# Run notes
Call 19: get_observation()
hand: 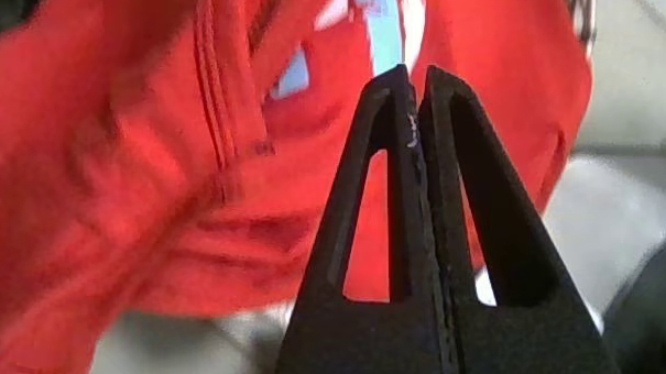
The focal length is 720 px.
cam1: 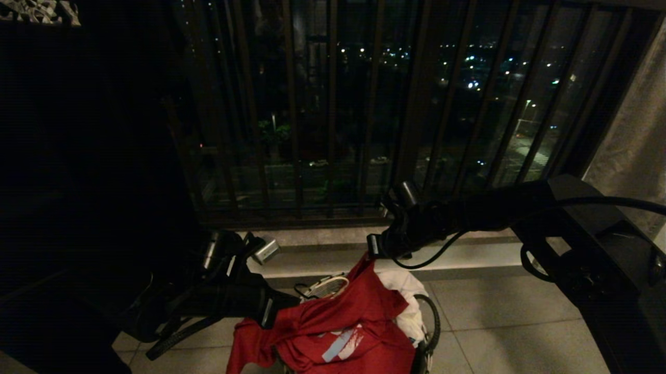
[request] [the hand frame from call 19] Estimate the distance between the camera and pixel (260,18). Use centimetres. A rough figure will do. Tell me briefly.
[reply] About 19 cm from the camera.
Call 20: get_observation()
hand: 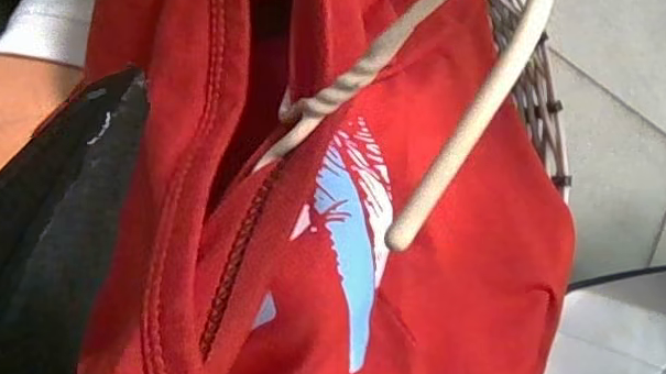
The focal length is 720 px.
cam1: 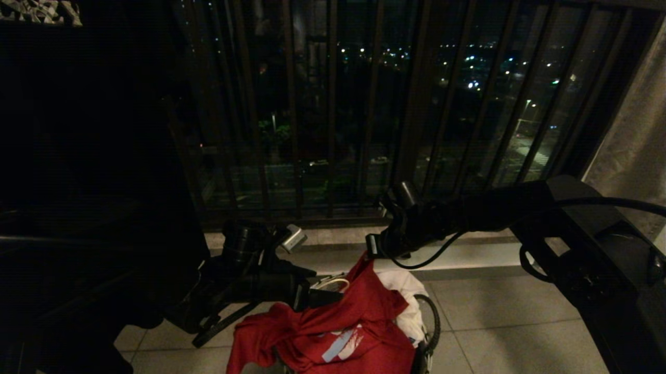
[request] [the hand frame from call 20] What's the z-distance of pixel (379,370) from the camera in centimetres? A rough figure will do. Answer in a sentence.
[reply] Pixel (379,370) sits about 30 cm away.
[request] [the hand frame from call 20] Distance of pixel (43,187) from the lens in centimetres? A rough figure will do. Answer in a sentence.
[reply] It's about 9 cm away.
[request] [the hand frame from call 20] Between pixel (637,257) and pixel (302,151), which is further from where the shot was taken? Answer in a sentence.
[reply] That would be pixel (637,257).
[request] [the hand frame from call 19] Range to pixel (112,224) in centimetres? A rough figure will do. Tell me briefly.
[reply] Maybe 19 cm.
